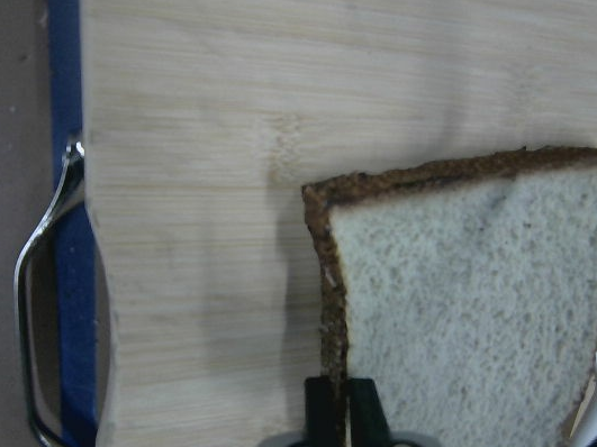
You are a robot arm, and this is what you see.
Which of the wooden cutting board at pixel <278, 89> and the bread at pixel <469, 290> is the camera farther from?
=> The bread
